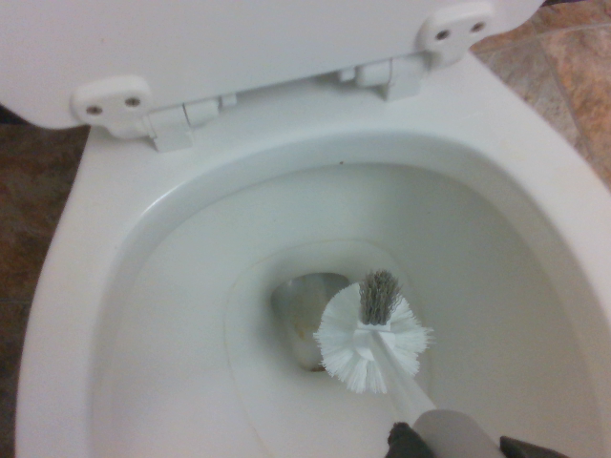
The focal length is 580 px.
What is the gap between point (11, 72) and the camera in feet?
0.808

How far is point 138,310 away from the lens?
0.368 metres

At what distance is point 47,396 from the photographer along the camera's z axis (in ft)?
0.933

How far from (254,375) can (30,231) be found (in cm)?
39.4

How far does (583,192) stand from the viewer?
0.336 m

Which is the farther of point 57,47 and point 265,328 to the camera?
point 265,328

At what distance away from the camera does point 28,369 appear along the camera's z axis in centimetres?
28.7

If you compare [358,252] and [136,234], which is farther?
[358,252]

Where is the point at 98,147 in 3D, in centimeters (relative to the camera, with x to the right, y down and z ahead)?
(-12.0, -4.3, 33.5)

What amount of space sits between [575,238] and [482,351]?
0.133m

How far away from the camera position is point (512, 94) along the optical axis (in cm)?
36.3

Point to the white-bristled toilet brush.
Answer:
[371, 334]

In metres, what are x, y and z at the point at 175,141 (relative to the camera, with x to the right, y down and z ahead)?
(-0.073, -0.045, 0.323)

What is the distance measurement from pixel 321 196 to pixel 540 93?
0.506m

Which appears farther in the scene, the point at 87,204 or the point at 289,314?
the point at 289,314

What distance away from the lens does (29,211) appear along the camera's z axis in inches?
28.83

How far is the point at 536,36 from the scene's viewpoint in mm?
847

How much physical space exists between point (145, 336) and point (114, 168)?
0.380 ft
